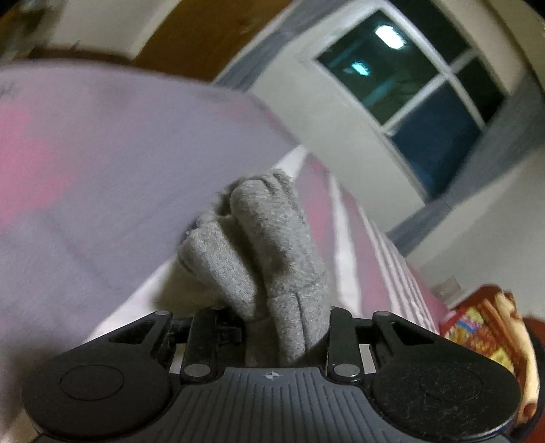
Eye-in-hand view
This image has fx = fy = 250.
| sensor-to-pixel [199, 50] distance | 5.1 ft |
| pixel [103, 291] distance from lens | 0.4 ft |
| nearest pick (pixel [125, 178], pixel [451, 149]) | Pixel [125, 178] |
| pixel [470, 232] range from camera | 5.8 ft |
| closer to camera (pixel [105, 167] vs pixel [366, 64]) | Pixel [105, 167] |
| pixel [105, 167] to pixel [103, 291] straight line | 0.4 ft |
